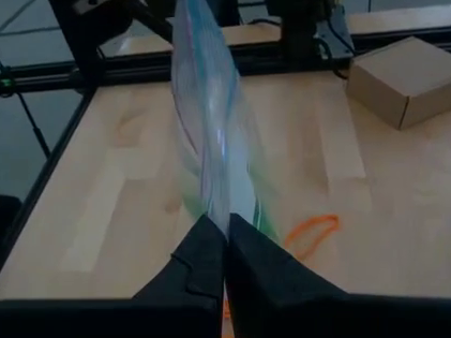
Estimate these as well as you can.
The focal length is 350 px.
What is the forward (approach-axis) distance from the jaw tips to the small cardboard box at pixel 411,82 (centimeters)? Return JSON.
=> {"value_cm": 33.8}
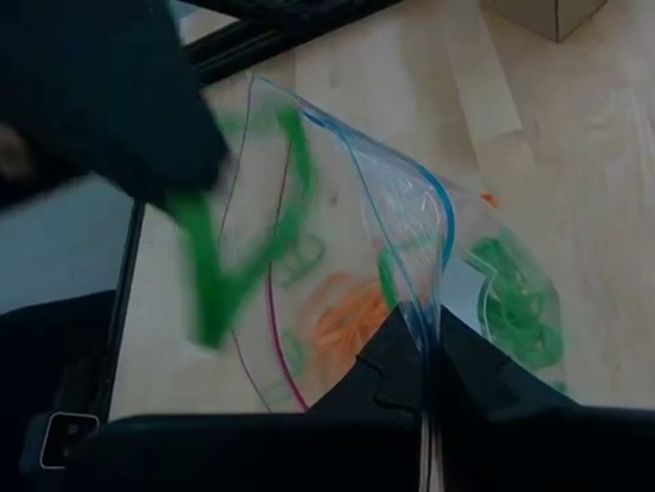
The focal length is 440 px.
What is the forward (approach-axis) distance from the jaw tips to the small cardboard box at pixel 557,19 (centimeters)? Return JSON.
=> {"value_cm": 32.2}
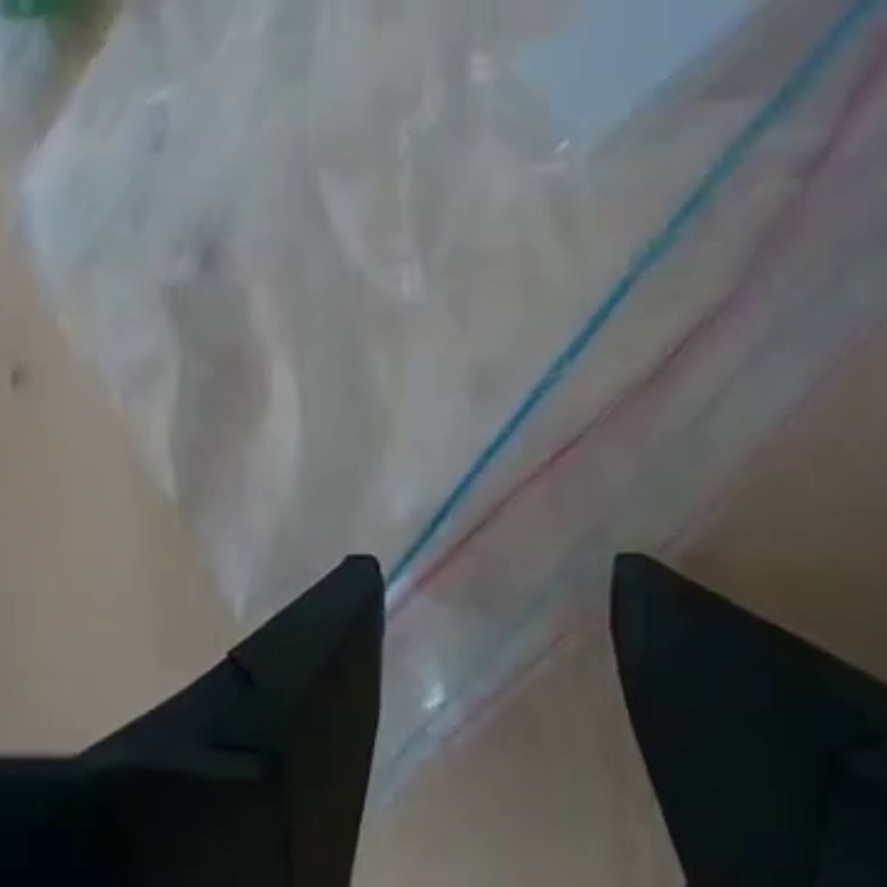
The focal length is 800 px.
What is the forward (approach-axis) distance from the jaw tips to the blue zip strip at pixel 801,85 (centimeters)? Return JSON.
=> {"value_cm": 2.3}
